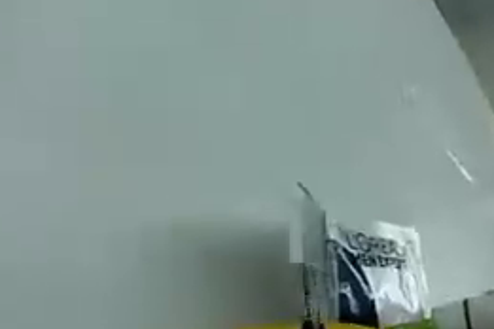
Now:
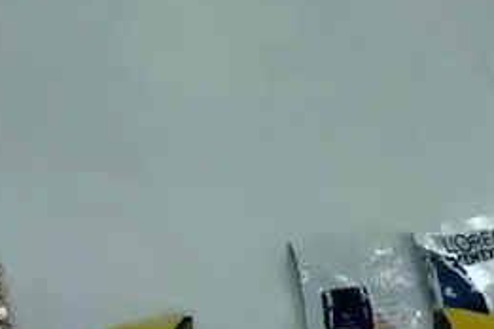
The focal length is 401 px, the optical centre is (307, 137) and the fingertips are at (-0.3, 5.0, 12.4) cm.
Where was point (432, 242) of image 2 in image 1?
[336, 232]
